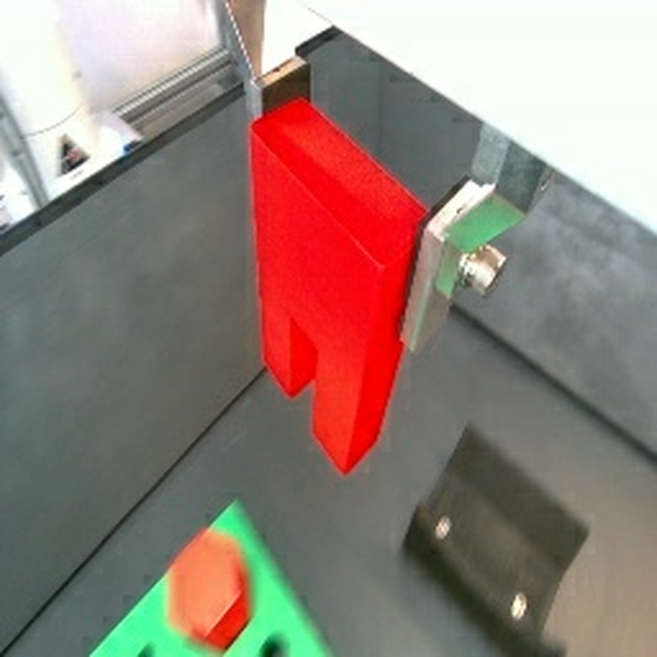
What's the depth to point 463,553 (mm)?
roughly 366 millimeters
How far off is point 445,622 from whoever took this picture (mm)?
roughly 347 millimeters
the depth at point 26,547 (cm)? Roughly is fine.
roughly 35 centimeters
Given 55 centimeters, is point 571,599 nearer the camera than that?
yes
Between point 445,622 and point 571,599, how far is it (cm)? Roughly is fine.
roughly 11 centimeters
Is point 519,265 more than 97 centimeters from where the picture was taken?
no
